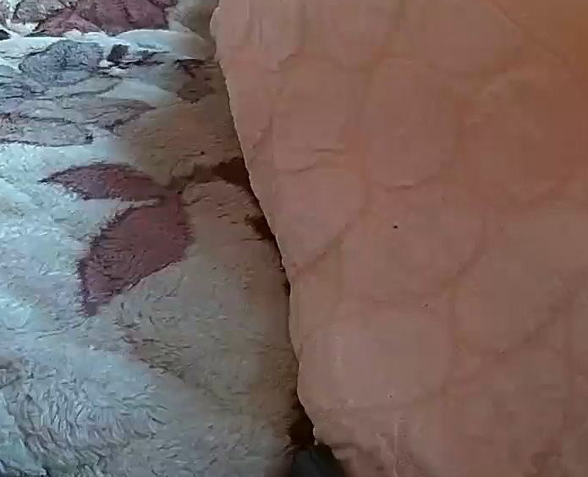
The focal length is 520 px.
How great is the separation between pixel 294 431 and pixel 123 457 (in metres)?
0.042

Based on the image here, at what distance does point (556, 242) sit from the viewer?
0.111 meters

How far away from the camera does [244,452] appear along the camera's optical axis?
0.367 ft

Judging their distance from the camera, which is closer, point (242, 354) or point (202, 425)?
point (202, 425)

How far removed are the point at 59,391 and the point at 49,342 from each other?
1.8 centimetres

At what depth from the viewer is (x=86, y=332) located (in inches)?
4.97

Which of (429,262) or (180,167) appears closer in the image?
(429,262)

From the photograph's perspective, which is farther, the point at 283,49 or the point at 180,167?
the point at 180,167

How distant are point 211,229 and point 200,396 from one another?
6.9cm

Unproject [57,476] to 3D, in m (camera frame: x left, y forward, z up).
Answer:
(0.049, 0.095, -0.051)

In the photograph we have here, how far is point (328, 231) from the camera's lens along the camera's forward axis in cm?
15.5

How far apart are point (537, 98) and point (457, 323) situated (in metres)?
0.057

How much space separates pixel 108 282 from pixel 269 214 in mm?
61

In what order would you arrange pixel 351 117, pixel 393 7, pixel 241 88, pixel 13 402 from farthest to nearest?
pixel 241 88 > pixel 351 117 > pixel 393 7 > pixel 13 402

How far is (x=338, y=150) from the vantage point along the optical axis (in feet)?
0.517

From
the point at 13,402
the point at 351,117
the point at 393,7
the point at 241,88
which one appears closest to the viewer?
the point at 13,402

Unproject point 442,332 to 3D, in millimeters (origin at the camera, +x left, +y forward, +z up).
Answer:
(-37, 123, -21)

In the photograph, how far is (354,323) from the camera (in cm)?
13.1

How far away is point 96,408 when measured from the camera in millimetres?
107

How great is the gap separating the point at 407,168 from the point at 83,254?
100mm

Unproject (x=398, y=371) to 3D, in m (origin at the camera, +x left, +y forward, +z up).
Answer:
(-0.025, 0.116, -0.029)

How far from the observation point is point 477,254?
132mm

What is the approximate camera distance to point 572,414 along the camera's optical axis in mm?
86
